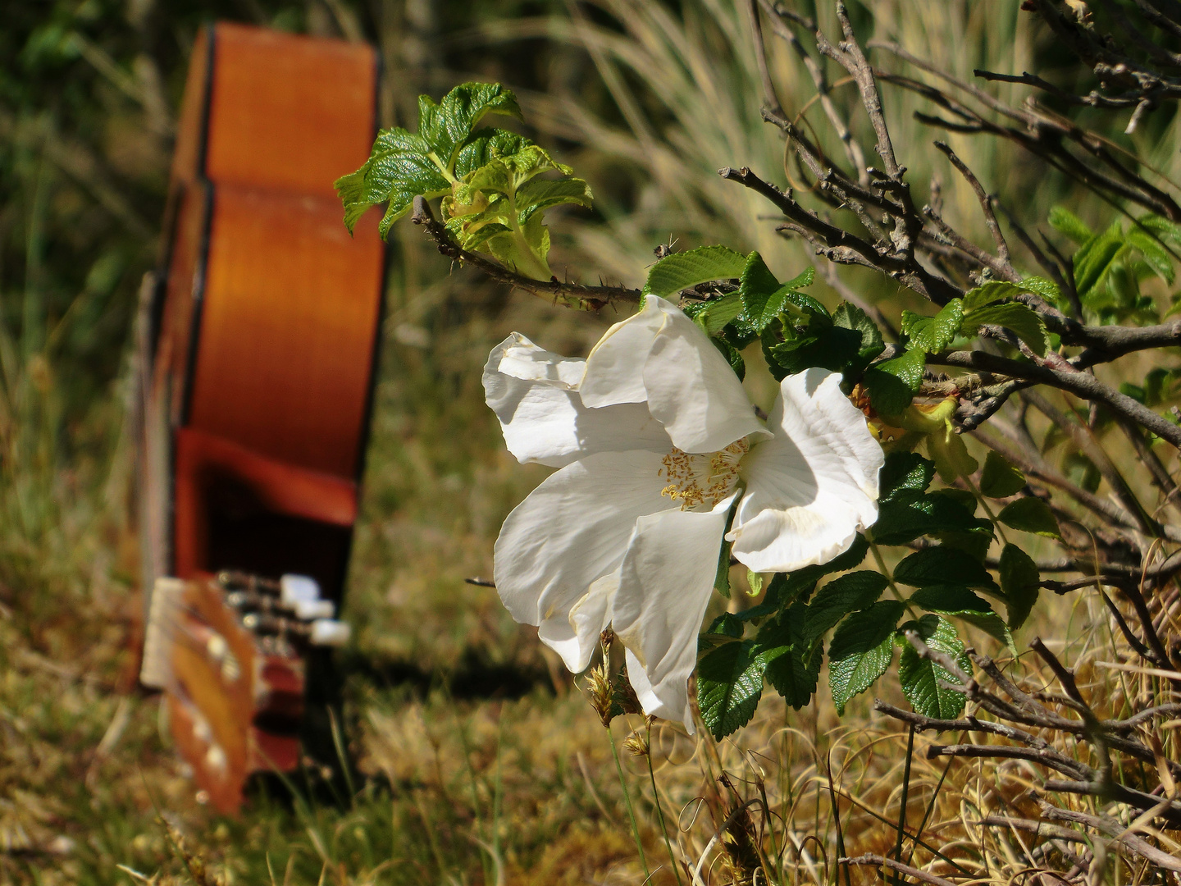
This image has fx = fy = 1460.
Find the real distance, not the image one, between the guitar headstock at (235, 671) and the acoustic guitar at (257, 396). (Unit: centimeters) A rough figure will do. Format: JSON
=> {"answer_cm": 20}
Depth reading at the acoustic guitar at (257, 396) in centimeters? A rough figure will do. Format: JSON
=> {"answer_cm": 90}
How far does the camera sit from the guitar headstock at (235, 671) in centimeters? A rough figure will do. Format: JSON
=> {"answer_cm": 77}
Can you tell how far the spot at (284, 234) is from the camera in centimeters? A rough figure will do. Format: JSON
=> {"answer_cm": 92}
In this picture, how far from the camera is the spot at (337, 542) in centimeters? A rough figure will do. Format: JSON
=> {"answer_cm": 92}
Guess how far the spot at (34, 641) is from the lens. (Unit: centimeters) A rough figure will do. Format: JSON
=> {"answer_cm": 109}
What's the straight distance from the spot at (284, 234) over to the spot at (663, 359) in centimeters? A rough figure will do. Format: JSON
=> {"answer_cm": 55}
